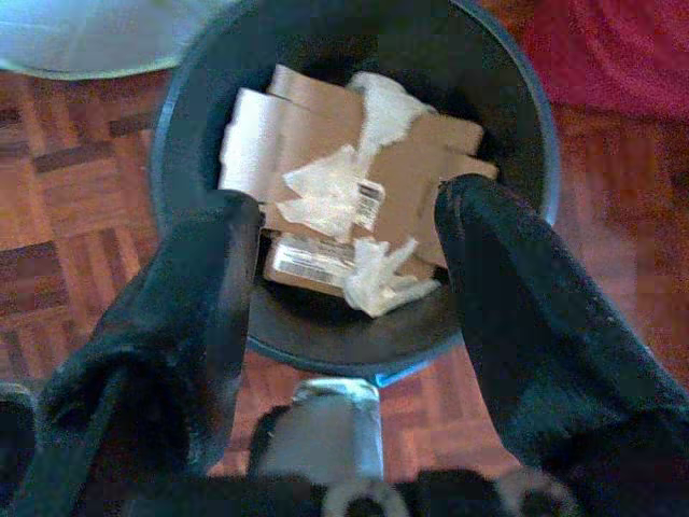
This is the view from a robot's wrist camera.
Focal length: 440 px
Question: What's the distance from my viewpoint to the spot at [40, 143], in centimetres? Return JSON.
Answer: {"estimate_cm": 63.0}

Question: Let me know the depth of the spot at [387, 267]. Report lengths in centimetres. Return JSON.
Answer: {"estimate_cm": 41.7}

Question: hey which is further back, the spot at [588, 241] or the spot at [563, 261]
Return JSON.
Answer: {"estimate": "spot at [588, 241]"}

